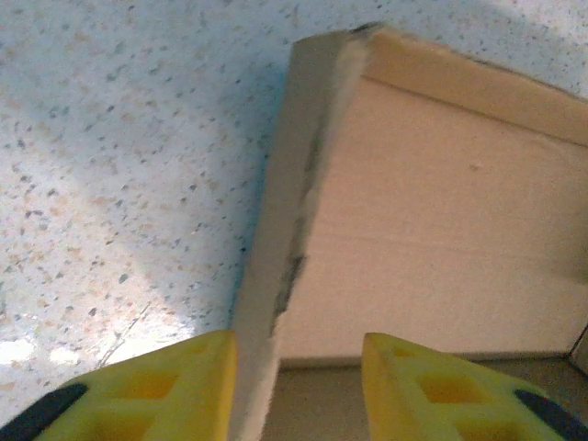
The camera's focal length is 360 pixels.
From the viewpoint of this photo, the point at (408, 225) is 202 mm away.
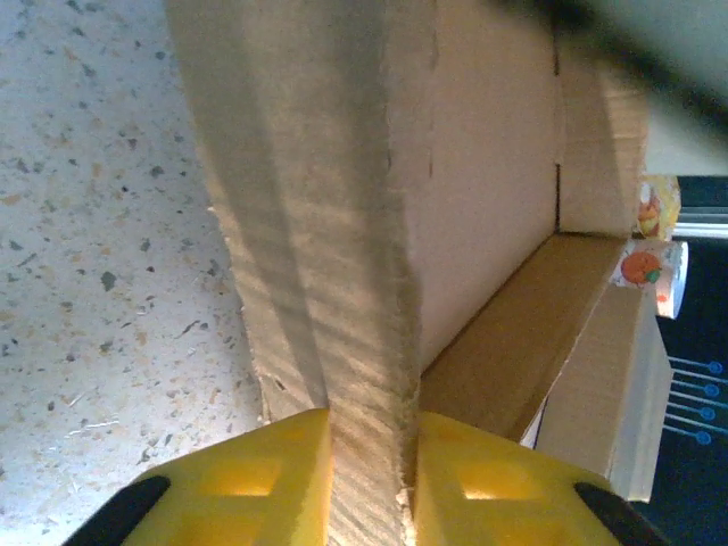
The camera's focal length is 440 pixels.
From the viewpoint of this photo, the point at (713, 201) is 735 mm away.
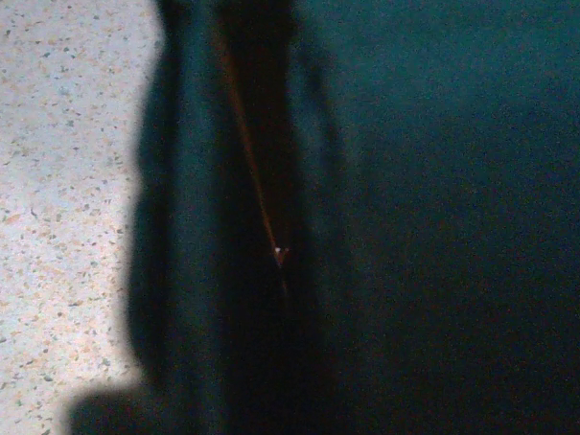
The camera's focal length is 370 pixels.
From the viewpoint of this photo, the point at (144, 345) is 198 mm away.
